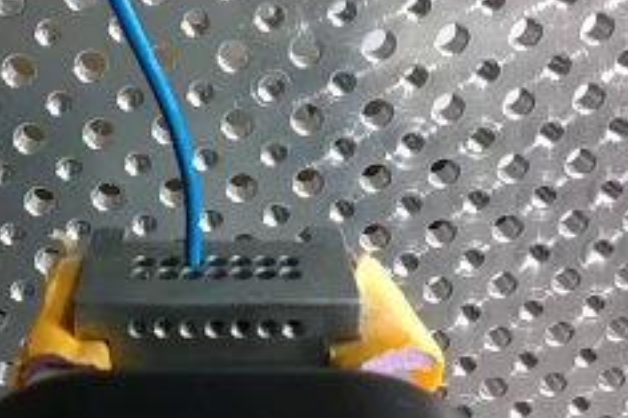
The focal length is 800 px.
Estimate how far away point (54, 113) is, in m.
0.229
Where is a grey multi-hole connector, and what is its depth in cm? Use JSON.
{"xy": [256, 307], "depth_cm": 11.5}
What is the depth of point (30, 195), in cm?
24.0
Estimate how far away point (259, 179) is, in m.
0.238
